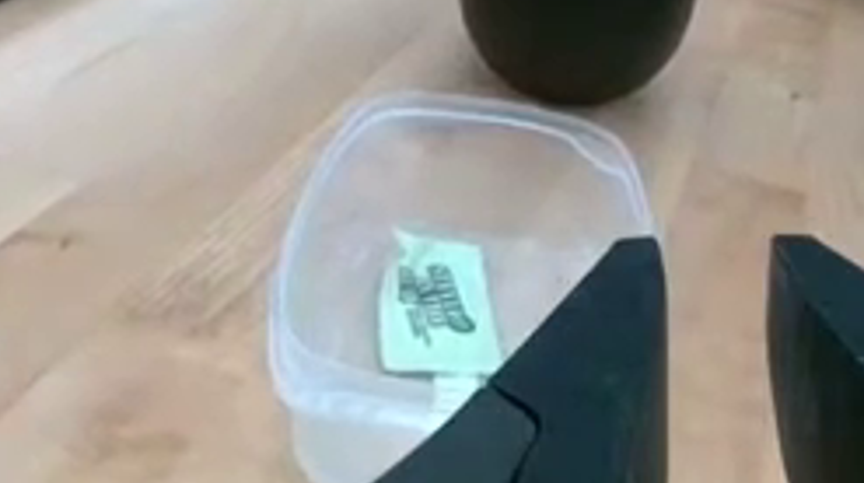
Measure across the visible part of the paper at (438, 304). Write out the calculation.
Physical size ≈ 3.2 cm
Opposite edges: (383, 304), (487, 304)
Size in pixels = 487 - 383 = 104 px
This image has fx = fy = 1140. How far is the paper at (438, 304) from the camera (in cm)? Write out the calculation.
Distance = focal length · physical size / size in pixels = 1140 · 3.2 / 104 = 35.1 cm
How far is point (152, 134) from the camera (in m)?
0.413
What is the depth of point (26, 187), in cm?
37.0
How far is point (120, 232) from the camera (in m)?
0.357
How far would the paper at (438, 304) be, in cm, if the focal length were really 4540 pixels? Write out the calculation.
Distance = focal length · physical size / size in pixels = 4540 · 3.2 / 104 = 139.7 cm
